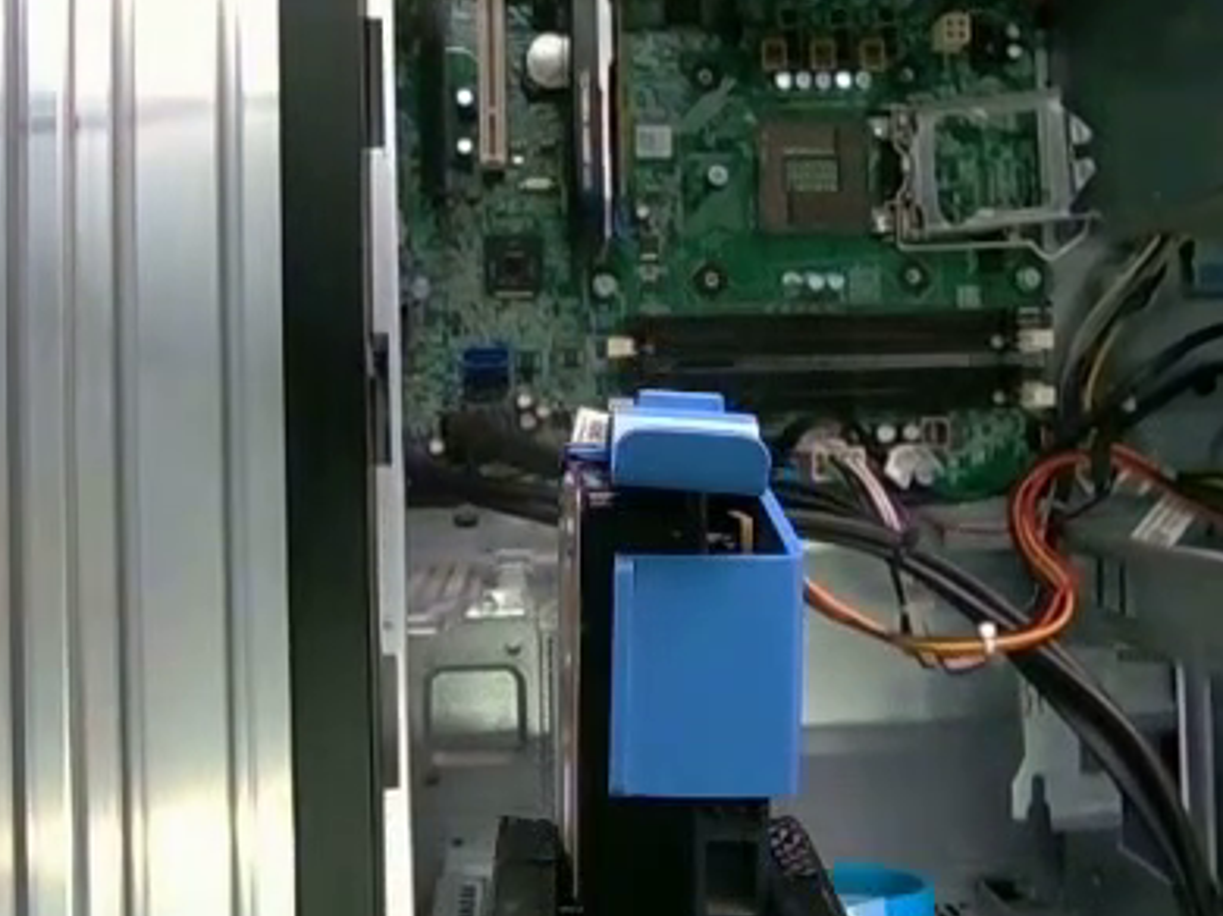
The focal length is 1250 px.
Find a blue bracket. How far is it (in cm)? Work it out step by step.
Location: (704, 625)
Edges: (614, 596), (802, 595)
Span in the image = √((802 − 614)² + (596 − 595)²) = 188 px
Actual span ≈ 1.9 cm
Depth = focal length × actual span ÷ span in the image = 1250 × 1.9 ÷ 188 = 12.6 cm
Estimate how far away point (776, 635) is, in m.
0.125
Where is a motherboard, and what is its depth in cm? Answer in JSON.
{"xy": [810, 224], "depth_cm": 45.0}
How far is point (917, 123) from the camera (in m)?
0.452
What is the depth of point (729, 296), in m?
0.451
